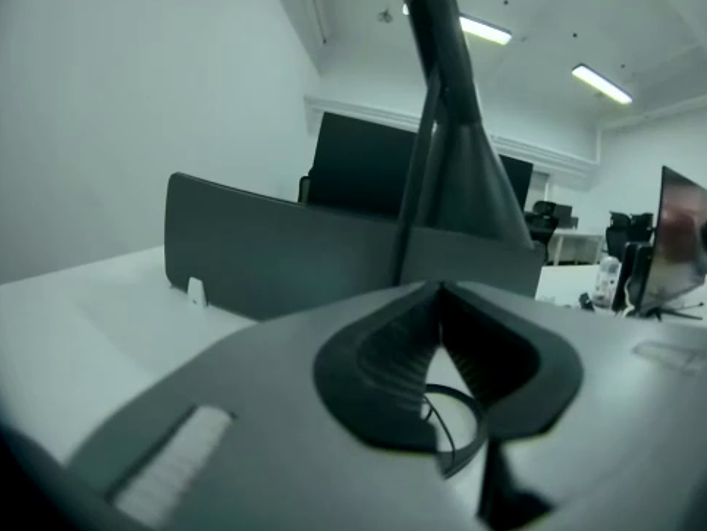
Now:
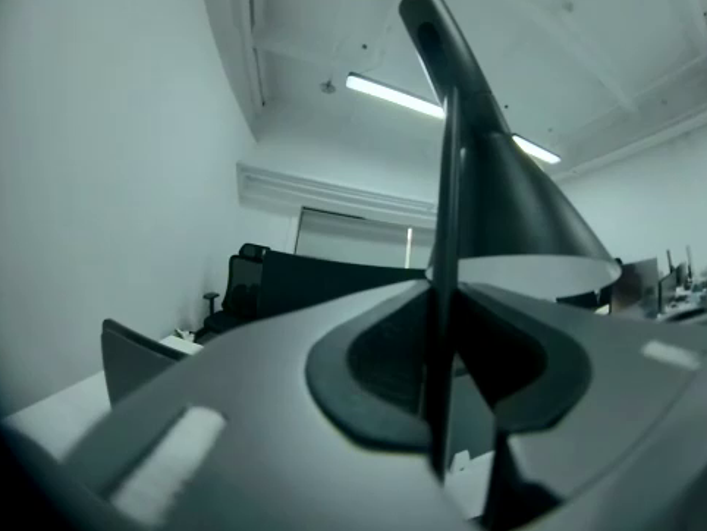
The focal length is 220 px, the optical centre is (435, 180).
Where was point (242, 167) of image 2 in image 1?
[309, 100]
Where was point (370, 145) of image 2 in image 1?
hidden
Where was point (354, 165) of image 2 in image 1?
[414, 95]
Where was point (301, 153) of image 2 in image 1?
[363, 85]
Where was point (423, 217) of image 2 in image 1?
hidden
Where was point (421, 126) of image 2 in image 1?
[483, 56]
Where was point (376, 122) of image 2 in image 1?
hidden
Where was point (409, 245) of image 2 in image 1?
hidden
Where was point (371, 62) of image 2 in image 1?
out of view
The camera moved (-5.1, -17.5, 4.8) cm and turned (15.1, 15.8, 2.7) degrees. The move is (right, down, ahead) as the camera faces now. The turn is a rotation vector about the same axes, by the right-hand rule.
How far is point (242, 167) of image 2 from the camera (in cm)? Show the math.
In image 1: (309, 100)
Lens distortion: too large to triangulate
Estimated depth ≈ 238.4 cm
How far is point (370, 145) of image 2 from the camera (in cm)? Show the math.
In image 1: hidden, so can't triangulate
Estimated depth ≈ 357.0 cm
